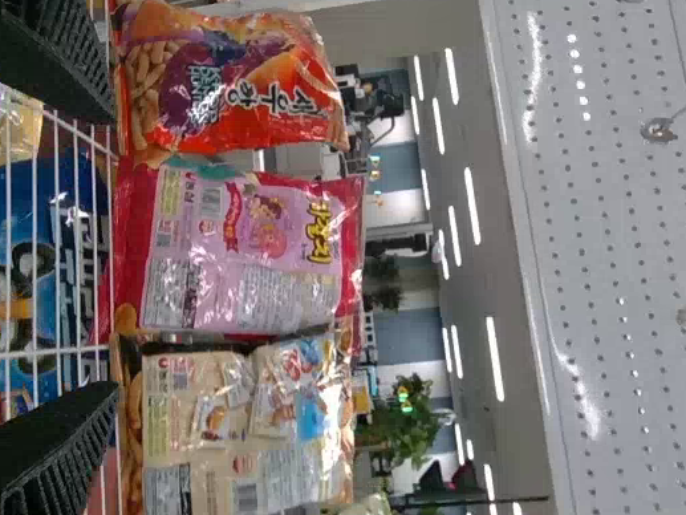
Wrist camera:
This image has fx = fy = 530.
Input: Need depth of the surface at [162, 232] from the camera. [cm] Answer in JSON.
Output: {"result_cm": 42.1}
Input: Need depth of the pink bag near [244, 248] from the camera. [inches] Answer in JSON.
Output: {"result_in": 17.6}
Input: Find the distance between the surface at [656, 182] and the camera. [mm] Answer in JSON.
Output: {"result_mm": 468}
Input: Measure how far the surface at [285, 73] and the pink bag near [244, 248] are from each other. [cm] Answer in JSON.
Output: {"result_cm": 17.0}
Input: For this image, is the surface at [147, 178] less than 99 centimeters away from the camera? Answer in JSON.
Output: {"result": true}
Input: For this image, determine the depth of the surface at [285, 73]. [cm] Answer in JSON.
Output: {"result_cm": 48.0}
